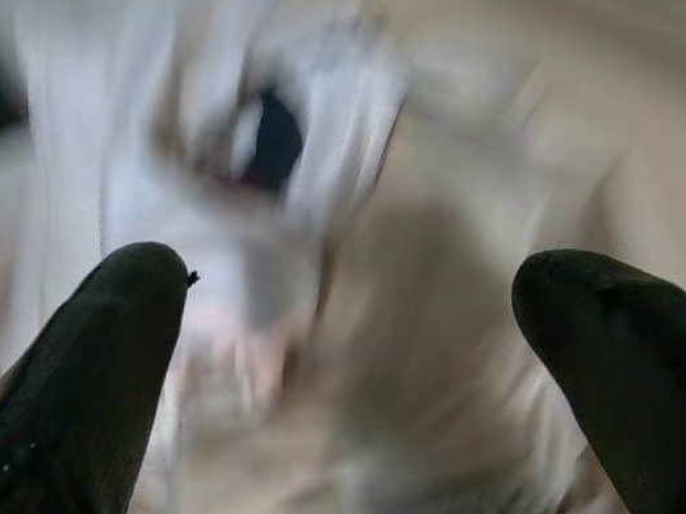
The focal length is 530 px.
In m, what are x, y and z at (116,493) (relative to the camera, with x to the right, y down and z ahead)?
(-0.031, 0.032, 0.071)

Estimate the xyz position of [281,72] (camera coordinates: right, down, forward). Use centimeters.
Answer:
(-2.6, -7.8, 22.2)

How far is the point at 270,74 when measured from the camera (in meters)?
0.220

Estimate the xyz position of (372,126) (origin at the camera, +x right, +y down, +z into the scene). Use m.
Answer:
(0.012, -0.056, 0.228)

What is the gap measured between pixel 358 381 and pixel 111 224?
0.387 ft

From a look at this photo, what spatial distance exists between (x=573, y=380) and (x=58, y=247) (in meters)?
0.197

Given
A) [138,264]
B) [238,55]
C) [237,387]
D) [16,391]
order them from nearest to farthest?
[16,391] < [138,264] < [237,387] < [238,55]

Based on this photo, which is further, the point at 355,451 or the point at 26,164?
the point at 26,164

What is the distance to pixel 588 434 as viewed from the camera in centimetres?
8.8

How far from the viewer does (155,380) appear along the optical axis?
0.086 meters

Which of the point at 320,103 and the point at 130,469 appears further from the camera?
the point at 320,103

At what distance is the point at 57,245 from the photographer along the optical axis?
0.211 m

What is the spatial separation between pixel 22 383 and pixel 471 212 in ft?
0.694

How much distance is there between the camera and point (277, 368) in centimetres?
19.2

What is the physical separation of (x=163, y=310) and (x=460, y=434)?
6.16 inches

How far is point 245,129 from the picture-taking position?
8.06 inches

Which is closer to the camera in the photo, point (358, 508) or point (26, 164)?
point (358, 508)

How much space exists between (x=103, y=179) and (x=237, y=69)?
0.241 feet

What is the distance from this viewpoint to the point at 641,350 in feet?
0.238

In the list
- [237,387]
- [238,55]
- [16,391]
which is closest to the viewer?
[16,391]

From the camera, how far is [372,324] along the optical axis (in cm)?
21.6

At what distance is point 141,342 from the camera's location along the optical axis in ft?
0.257

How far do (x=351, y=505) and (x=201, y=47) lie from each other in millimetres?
203
